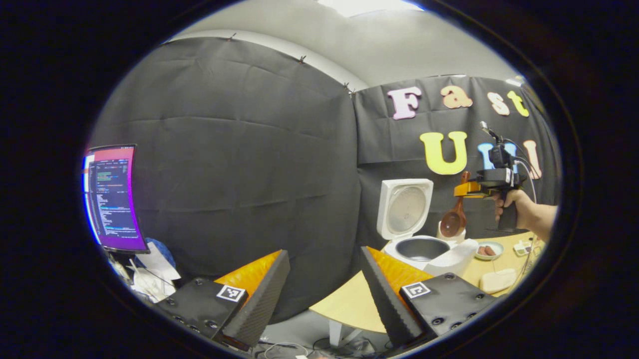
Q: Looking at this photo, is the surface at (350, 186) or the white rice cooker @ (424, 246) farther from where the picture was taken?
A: surface at (350, 186)
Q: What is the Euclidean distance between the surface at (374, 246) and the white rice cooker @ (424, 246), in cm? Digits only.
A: 64.4
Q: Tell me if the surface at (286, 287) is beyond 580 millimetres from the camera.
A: Yes.
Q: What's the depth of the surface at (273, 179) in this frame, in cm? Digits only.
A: 75.3
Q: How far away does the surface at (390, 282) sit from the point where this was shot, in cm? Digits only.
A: 7.9
